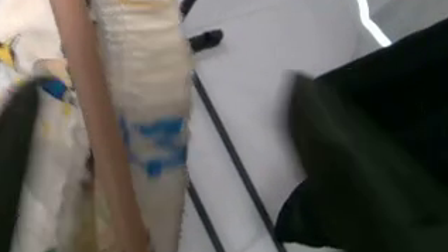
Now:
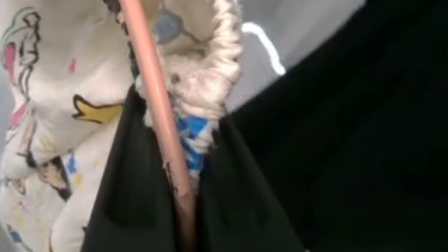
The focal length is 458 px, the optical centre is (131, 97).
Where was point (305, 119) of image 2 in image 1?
[444, 108]
